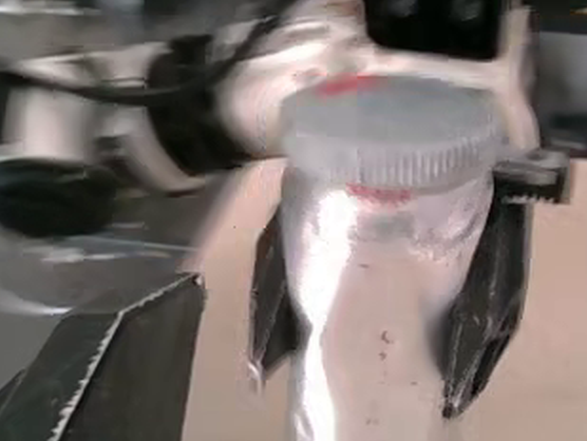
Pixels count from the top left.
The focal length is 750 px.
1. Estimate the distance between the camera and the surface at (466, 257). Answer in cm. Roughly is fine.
16 centimetres
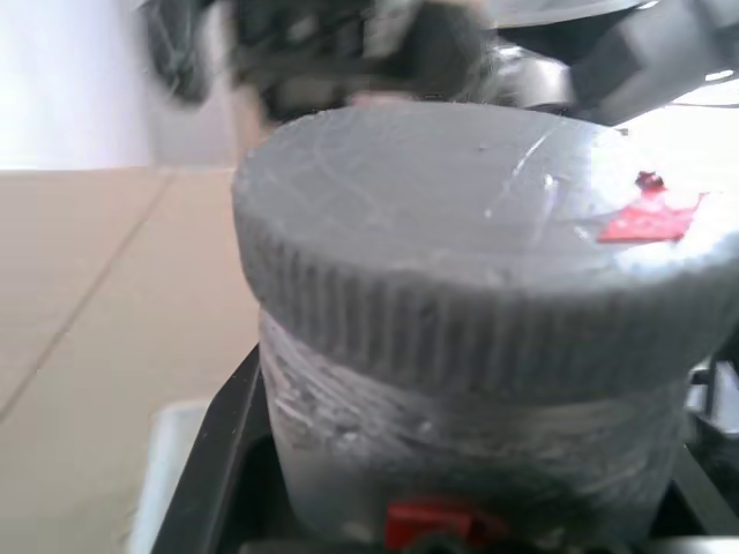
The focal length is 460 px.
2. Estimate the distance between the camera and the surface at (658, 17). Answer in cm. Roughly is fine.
26 centimetres
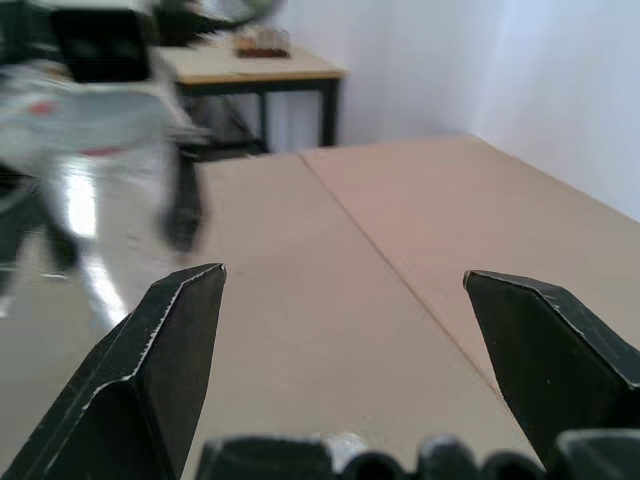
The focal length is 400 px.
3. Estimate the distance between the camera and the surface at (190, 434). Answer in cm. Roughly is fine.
7 centimetres
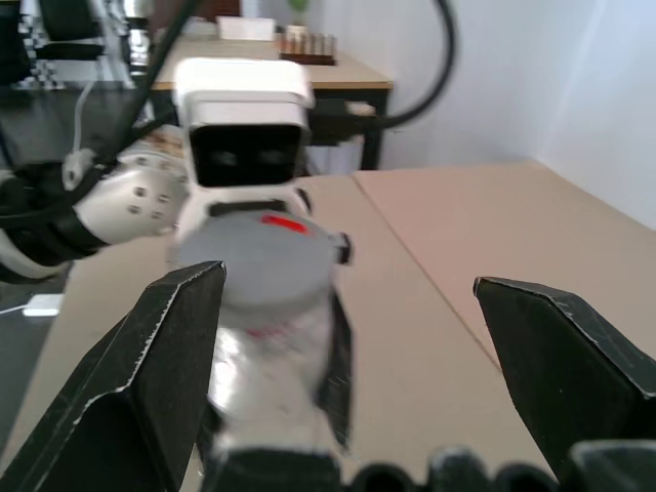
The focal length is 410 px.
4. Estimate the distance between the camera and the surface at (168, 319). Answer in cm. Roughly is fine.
7 centimetres
